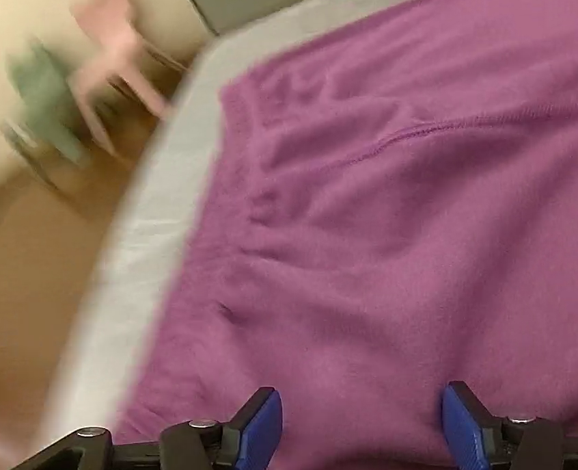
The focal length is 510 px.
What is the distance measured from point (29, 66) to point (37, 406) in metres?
1.573

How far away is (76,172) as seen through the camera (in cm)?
207.1

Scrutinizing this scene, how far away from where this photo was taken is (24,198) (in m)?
2.276

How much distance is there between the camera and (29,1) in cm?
187.9

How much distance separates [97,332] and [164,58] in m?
1.928

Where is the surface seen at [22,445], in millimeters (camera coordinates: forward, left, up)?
(1145, 724, -526)

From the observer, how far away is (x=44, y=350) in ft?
4.416

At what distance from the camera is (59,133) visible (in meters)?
2.047

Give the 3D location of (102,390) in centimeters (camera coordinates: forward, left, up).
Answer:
(26.2, 10.5, -8.3)

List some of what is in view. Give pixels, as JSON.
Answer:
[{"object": "trousers", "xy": [470, 204]}, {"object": "waistband", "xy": [224, 204]}]

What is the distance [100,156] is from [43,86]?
479 millimetres

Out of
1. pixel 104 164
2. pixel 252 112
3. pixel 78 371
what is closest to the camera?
pixel 78 371

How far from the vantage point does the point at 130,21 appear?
1.927 m

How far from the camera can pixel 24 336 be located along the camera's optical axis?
4.793 ft

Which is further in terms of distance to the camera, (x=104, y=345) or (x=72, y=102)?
(x=72, y=102)

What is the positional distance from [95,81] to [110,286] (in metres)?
1.747

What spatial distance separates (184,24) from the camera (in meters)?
1.967

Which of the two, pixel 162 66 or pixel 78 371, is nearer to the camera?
pixel 78 371
